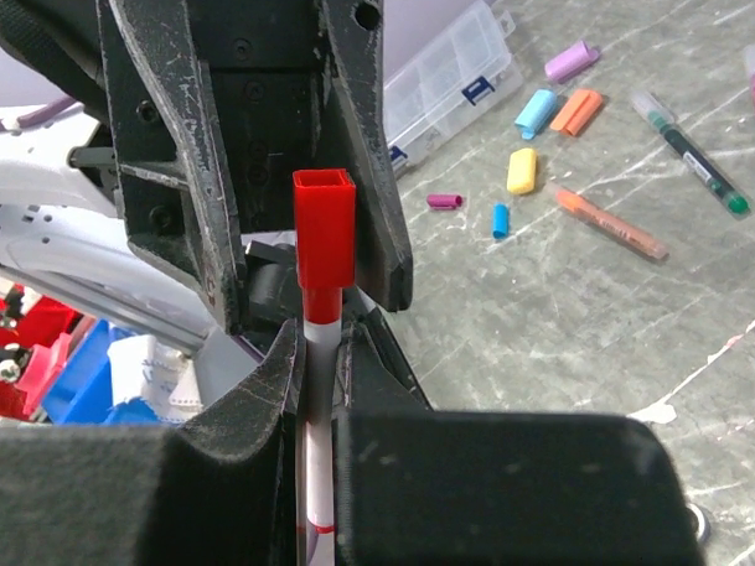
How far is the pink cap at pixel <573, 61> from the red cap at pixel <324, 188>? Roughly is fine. 47 centimeters
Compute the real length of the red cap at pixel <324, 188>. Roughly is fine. 3 centimeters
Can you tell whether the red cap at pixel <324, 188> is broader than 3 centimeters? no
